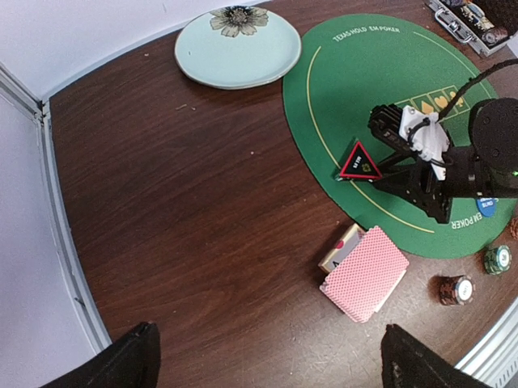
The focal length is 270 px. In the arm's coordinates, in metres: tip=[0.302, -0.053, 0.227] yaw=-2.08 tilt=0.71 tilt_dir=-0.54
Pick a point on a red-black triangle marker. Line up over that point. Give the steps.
Red-black triangle marker: pixel (360, 167)
Going straight down, the gripper lands at: (263, 300)
Error right in the picture: about 0.122 m
Error up in the picture: about 0.162 m
Picture right, in the arm's axes = (cos(yaw), sin(yaw)) = (cos(-2.08), sin(-2.08)) = (-0.487, -0.873)
Picture up, in the arm's axes = (-sin(yaw), cos(yaw)) = (0.873, -0.487)
Move = error right * picture right + error up * picture up = 0.122 * (-0.487, -0.873) + 0.162 * (0.873, -0.487) = (0.082, -0.185) m
New position = tip + move = (0.302, -0.053) + (0.082, -0.185) = (0.384, -0.238) m
Distance to move = sqrt(0.082^2 + (-0.185)^2) = 0.202 m
Lined up to begin with (within 0.02 m)? 0.202 >= 0.02, so no
